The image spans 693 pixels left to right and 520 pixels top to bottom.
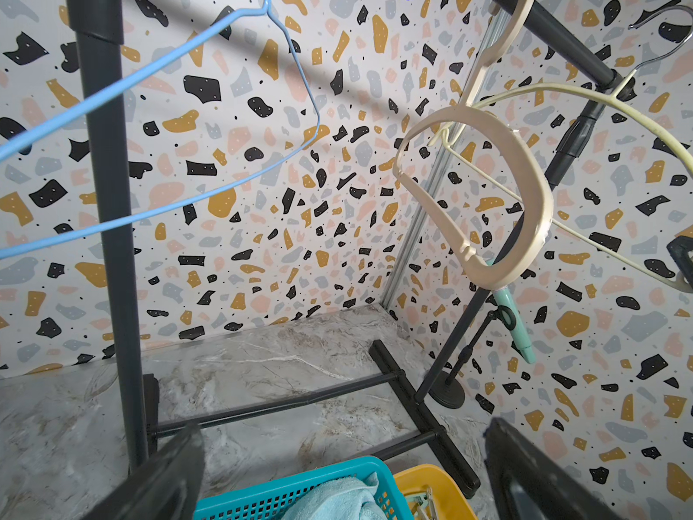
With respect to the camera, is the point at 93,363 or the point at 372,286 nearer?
the point at 93,363

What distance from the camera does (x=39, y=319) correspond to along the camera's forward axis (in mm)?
497

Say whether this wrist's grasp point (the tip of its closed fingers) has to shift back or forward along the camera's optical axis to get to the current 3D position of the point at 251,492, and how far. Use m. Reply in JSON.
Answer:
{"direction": "forward", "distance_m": 0.290}

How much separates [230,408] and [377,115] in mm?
697

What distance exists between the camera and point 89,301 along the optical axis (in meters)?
0.532

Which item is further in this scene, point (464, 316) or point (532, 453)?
point (464, 316)

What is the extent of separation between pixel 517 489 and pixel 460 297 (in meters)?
0.885

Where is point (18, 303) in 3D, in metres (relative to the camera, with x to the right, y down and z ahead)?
(-0.541, 0.067, 0.469)

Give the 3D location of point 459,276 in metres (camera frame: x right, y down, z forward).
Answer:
(0.349, 0.049, 0.907)

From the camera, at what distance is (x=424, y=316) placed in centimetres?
100.6

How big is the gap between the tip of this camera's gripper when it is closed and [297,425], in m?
0.569

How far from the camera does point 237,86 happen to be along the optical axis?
1.688ft

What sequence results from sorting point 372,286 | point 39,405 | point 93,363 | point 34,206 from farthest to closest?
point 372,286
point 93,363
point 39,405
point 34,206

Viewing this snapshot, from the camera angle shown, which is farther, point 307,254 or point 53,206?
point 307,254

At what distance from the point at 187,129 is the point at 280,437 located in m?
0.554

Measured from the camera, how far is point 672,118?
580 mm

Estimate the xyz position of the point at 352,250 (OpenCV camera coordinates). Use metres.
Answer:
(0.017, -0.026, 0.892)

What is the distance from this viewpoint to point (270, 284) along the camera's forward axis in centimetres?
77.2

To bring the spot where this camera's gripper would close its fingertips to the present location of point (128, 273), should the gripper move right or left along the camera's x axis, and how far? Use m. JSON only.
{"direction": "left", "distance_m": 0.191}

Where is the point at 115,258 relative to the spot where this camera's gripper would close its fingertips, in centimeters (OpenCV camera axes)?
(-19.2, -5.5, 14.7)

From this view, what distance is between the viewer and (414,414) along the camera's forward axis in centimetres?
68.4

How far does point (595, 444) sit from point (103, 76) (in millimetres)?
1018

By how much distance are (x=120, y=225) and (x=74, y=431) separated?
1.513 feet

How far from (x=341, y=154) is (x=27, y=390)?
2.419 feet

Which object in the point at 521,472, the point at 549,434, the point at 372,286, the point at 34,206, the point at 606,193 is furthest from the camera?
the point at 372,286

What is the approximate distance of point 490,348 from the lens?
84.2 cm

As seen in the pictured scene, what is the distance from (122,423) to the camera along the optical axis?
0.493 meters
